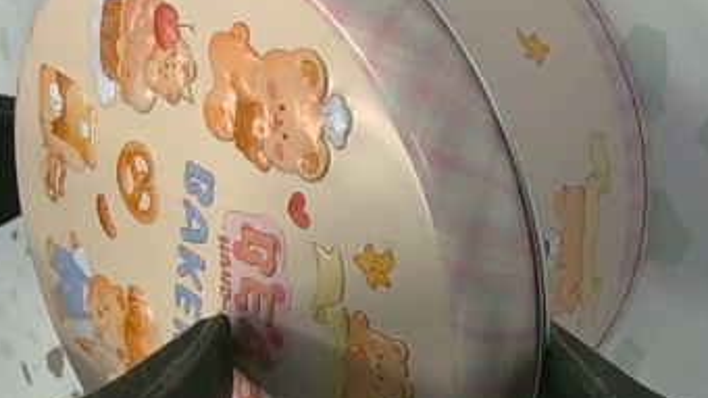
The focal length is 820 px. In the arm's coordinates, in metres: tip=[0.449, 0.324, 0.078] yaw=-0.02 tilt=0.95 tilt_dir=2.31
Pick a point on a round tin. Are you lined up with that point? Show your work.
Round tin: pixel (327, 121)
Where the gripper would land, going straight down: (375, 338)
Gap right in the image ≈ 0.009 m (measured in the arm's xy plane; from this camera angle, the point appears left of the landing spot)
Gap up in the image ≈ 0.041 m
Image right, in the arm's axes = (cos(yaw), sin(yaw)) = (cos(-0.02), sin(-0.02)) = (1.000, -0.020)
Image up, in the arm's axes = (-sin(yaw), cos(yaw)) = (0.020, 1.000)
Move = gap right · image right + gap up · image up = 0.009 · (1.000, -0.020) + 0.041 · (0.020, 1.000) = (0.010, 0.041) m
Target = tip + move = (0.449, 0.324) + (0.010, 0.041) = (0.459, 0.365) m
Length of the move = √(0.010² + 0.041²) = 0.042 m
Lined up (within 0.02 m)? 0.042 ≥ 0.02, so no
